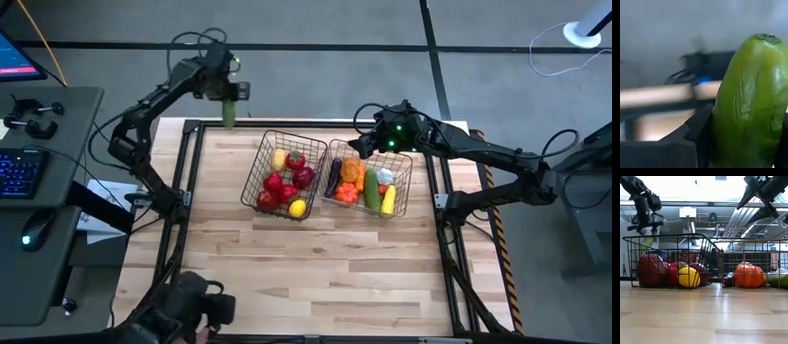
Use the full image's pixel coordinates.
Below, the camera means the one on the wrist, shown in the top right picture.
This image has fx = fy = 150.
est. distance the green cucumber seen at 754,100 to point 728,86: 1.5 cm
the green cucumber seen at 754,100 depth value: 6.8 cm
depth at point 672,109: 28.0 cm
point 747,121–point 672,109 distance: 22.6 cm
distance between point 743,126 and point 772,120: 1.5 cm
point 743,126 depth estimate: 7.0 cm
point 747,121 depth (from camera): 7.0 cm
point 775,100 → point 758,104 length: 0.8 cm
